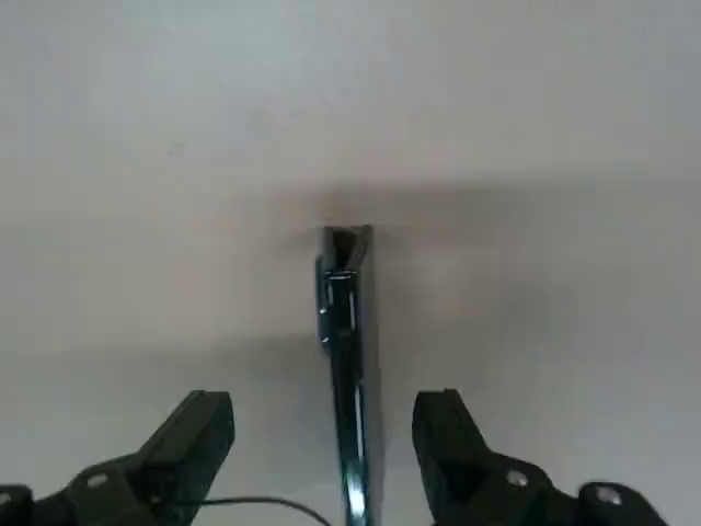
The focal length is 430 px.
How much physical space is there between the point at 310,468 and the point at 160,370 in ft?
0.365

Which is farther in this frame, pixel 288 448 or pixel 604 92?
pixel 288 448

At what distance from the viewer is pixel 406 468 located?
26.7 cm

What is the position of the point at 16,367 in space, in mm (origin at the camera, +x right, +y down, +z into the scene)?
(-199, 59, 248)

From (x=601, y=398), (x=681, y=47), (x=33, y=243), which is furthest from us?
(x=601, y=398)

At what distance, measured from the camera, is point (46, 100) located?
19.7 cm

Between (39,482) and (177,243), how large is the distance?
0.202 m

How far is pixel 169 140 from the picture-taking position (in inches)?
7.94

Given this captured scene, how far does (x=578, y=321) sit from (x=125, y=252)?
0.806ft

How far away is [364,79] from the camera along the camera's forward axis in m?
0.191

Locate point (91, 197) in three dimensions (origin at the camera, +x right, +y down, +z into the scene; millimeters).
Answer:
(-132, -35, 212)

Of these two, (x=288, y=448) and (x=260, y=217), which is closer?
(x=260, y=217)

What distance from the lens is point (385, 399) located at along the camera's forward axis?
24.9cm

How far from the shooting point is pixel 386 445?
261mm

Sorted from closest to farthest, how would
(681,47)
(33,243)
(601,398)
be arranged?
1. (681,47)
2. (33,243)
3. (601,398)

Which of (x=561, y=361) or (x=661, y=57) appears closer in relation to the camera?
(x=661, y=57)

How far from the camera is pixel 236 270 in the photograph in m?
0.224

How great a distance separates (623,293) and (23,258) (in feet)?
1.050

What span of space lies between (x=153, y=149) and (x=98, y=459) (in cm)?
20.5

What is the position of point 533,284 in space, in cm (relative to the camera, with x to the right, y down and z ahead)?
(9.5, 0.9, 22.3)

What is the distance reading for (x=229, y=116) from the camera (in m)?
0.197

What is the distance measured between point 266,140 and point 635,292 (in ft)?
0.675

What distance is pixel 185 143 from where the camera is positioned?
0.662ft
